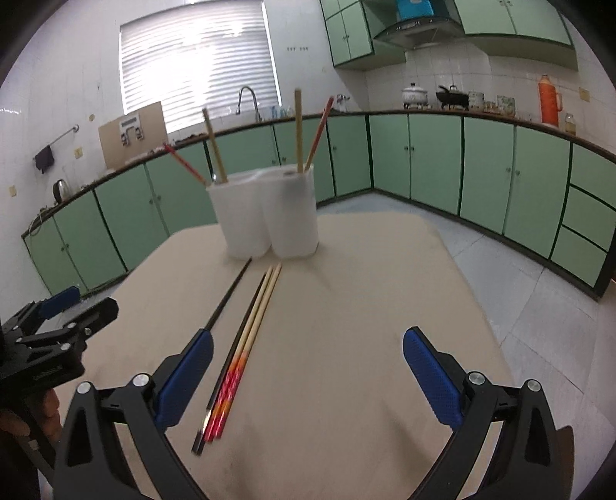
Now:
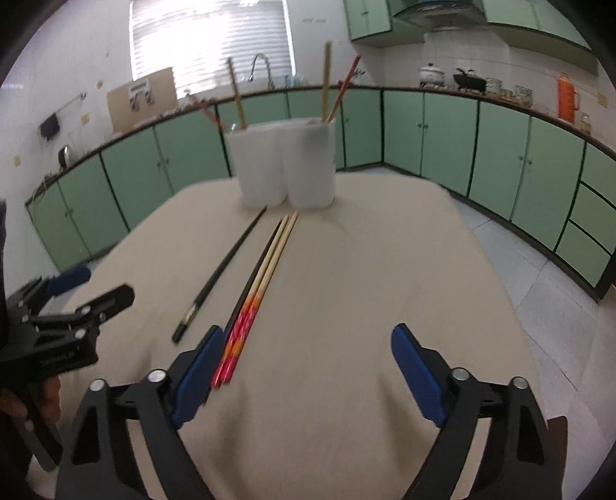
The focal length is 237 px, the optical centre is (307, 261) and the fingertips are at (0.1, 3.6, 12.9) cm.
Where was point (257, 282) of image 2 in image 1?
[242, 341]
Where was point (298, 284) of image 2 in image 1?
[282, 342]
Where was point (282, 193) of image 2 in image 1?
[265, 244]
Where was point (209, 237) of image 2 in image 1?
[197, 292]
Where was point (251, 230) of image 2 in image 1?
[237, 284]
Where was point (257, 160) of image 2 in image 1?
[238, 212]
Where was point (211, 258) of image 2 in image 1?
[200, 315]
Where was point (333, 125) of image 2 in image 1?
[311, 172]
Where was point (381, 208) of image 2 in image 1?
[365, 252]
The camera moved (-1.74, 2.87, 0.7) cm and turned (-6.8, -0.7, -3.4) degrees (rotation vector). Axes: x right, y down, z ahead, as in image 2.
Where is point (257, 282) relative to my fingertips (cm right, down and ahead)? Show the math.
Same point in image 1: (242, 341)
Lens distortion: too large to triangulate
Estimated depth: about 21.4 cm
Right of the camera = (x - centre x) * depth / focal length = (257 - 307) * 21.4 / 237 = -4.5 cm
Down from the camera = (y - centre y) * depth / focal length = (282 - 261) * 21.4 / 237 = 1.9 cm
Offset = (right, down, depth) - fingertips = (-4.5, 1.9, 21.4) - (0.1, 3.6, 12.9) = (-4.6, -1.7, 8.5) cm
Would closing now pinch that exact spot? no
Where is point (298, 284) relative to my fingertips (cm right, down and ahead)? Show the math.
Same point in image 1: (282, 342)
Lens distortion: too large to triangulate
Estimated depth: about 21.1 cm
Right of the camera = (x - centre x) * depth / focal length = (298 - 307) * 21.1 / 237 = -0.8 cm
Down from the camera = (y - centre y) * depth / focal length = (284 - 261) * 21.1 / 237 = 2.0 cm
Offset = (right, down, depth) - fingertips = (-0.8, 2.0, 21.1) - (0.1, 3.6, 12.9) = (-0.9, -1.6, 8.2) cm
Would closing now pinch that exact spot? no
